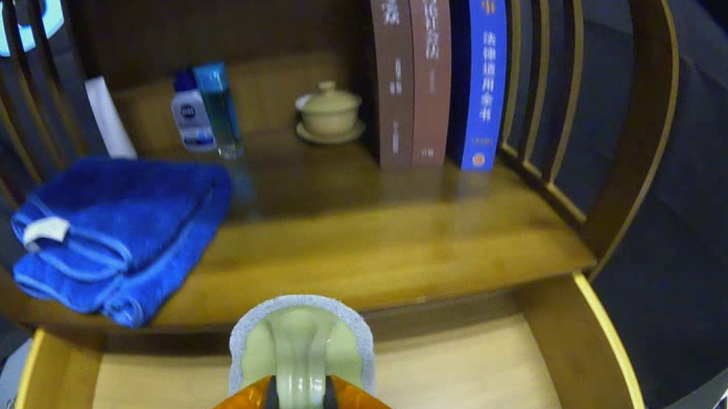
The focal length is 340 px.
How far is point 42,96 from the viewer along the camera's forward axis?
243mm

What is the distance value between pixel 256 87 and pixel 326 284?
13.67 inches

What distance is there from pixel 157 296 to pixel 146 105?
0.370 m

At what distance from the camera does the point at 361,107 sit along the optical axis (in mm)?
438

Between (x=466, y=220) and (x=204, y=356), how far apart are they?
30.0 cm

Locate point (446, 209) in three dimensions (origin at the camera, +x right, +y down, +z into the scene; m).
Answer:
(0.078, 0.004, 0.315)

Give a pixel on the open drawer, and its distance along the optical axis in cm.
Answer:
[463, 377], 27.8 cm

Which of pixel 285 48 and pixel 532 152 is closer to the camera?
pixel 532 152

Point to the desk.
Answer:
(358, 241)

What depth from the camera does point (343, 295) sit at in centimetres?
23.1

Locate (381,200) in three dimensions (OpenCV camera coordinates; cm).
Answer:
(1.7, -0.4, 32.7)

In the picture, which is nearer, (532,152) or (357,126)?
(532,152)

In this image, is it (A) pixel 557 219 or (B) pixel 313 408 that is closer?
(B) pixel 313 408

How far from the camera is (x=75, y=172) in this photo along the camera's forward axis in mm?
255

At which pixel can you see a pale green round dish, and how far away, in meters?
(301, 351), 0.131 meters

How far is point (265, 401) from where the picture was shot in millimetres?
100

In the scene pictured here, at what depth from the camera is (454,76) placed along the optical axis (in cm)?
32.4

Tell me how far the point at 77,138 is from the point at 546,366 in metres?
0.631

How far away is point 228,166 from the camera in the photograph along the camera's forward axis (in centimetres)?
39.6

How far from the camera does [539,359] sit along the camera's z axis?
288 millimetres
